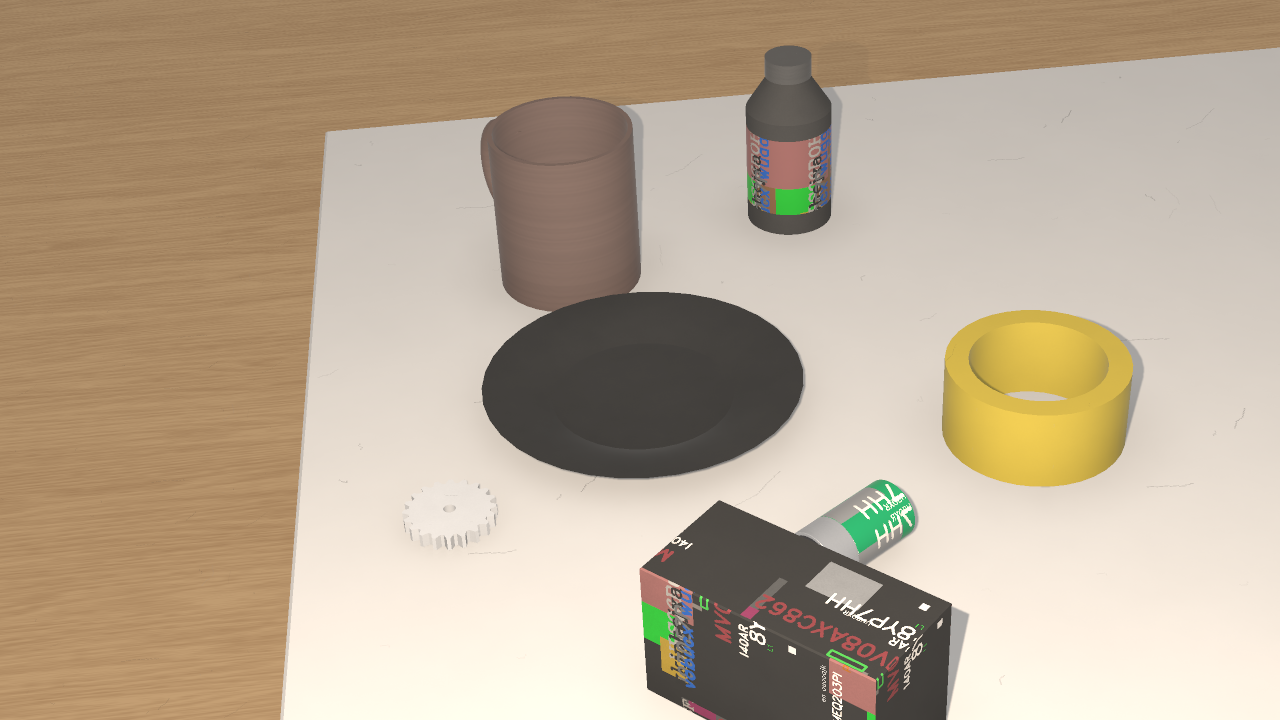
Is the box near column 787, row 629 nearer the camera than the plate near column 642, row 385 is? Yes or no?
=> yes
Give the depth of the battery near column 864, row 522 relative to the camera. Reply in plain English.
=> The z-distance from the camera to the battery near column 864, row 522 is 1.03 m.
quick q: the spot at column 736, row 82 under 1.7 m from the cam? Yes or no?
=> no
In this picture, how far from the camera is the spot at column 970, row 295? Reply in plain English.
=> Looking through the camera, the spot at column 970, row 295 is about 1.25 m away.
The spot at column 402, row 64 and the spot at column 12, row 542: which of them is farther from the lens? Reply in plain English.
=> Of the two, the spot at column 402, row 64 and the spot at column 12, row 542, the farther is the spot at column 402, row 64.
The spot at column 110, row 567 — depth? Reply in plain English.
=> From where the picture was taken, the spot at column 110, row 567 is about 2.34 m away.
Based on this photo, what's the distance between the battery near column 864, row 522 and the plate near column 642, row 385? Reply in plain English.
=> From the battery near column 864, row 522 to the plate near column 642, row 385 it is 0.20 m.
